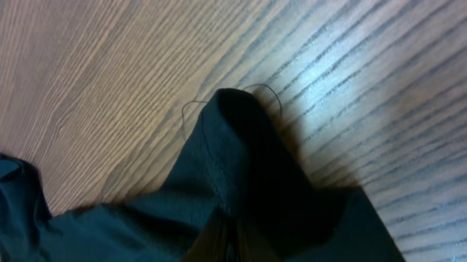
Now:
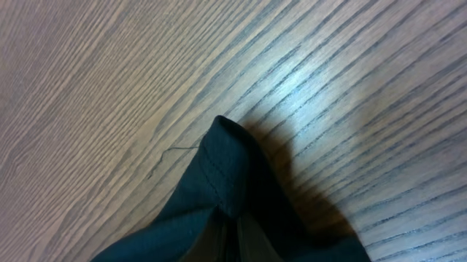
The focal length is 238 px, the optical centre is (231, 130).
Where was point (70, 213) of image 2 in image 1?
[111, 175]
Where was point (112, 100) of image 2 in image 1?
[152, 56]
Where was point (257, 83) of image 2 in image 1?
[325, 26]
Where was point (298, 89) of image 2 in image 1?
[380, 30]
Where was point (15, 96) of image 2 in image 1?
[54, 57]
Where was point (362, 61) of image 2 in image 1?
out of view
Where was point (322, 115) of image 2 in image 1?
[411, 61]
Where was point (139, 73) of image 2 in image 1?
[181, 24]
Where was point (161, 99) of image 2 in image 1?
[207, 52]
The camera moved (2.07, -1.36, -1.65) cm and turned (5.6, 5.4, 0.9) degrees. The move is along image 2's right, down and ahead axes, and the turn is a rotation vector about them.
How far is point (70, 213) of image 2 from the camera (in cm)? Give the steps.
Match in image 1: (111, 175)
Lens distortion: small
Without the rotation = (111, 175) rotated by (-5.6, -5.4, -0.9) degrees = (79, 205)
Shift in x = 79 − 70 = 9 px, too small to triangulate
Depth ≈ 23.6 cm
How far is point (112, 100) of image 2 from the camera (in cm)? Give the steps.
Match in image 1: (152, 56)
Lens distortion: small
Without the rotation = (152, 56) rotated by (-5.6, -5.4, -0.9) degrees = (128, 80)
Shift in y = 80 − 100 = -20 px
Pixels from centre = 80 − 130 = -50 px
Depth = (focal length × move down − pixels from centre × move ahead) ÷ shift = (238 × (-1.36) − (-50) × (-1.65)) ÷ (-20) = (-323.68 − 82.5) ÷ (-20) = -406.18 ÷ (-20) = 20.3 cm
